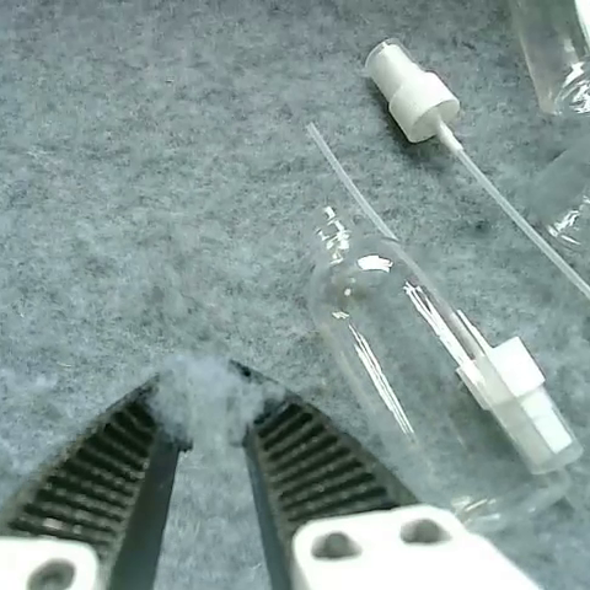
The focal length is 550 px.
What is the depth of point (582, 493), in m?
0.19
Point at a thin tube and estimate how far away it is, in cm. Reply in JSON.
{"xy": [446, 135], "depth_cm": 22.7}
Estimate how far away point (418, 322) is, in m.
0.21
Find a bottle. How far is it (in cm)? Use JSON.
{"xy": [478, 441], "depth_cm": 19.3}
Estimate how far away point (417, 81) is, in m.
0.23
